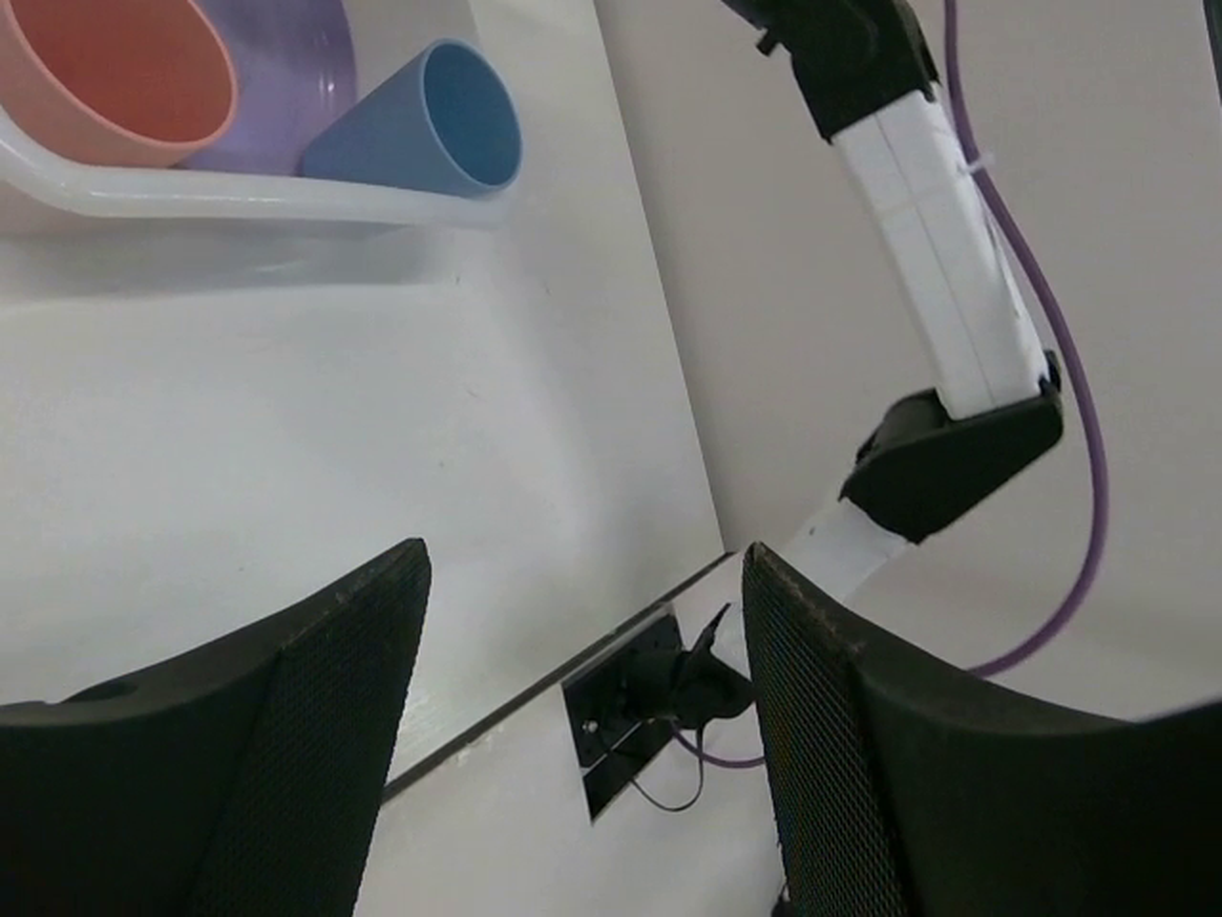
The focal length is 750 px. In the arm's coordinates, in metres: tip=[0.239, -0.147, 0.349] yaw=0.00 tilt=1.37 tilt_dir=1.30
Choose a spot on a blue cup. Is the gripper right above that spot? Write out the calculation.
Blue cup: pixel (447, 96)
Spot straight below the gripper: (1, 648)
Offset right in the picture ≈ 0.112 m
Offset up in the picture ≈ 0.339 m
Picture right, in the arm's axes = (cos(yaw), sin(yaw)) = (cos(0.00), sin(0.00)) = (1.000, 0.000)
Picture up, in the arm's axes = (-sin(yaw), cos(yaw)) = (0.000, 1.000)
Move = offset right · picture right + offset up · picture up = 0.112 · (1.000, 0.000) + 0.339 · (0.000, 1.000) = (0.112, 0.339) m
Target = tip + move = (0.239, -0.147) + (0.112, 0.339) = (0.351, 0.192) m
Distance to move = √(0.112² + 0.339²) = 0.357 m
Lined up (within 0.02 m)? 0.357 ≥ 0.02, so no
